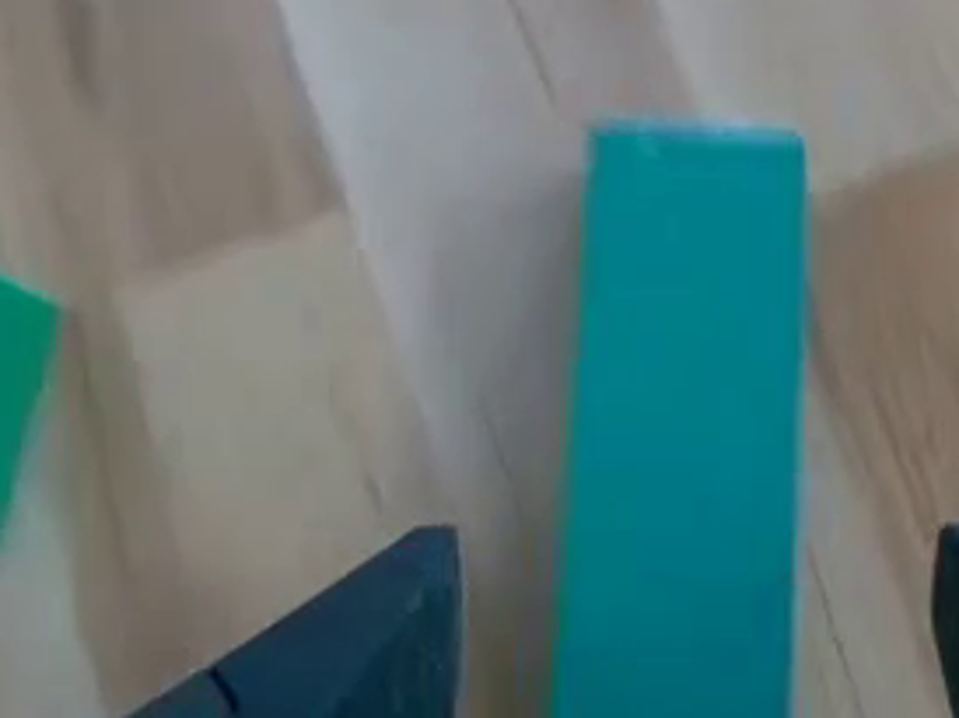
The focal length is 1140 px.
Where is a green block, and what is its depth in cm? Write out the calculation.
Position in the image: (670, 695)
Opposite edges: (569, 471), (799, 482)
Size in pixels = sqrt((799 - 569)**2 + (482 - 471)**2) = 230 px
Actual size ~ 2.4 cm
Distance from the camera = focal length * actual size / size in pixels = 1140 * 2.4 / 230 = 11.9 cm
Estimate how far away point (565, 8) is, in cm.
14.2
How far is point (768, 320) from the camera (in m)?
0.121
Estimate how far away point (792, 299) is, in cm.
12.1
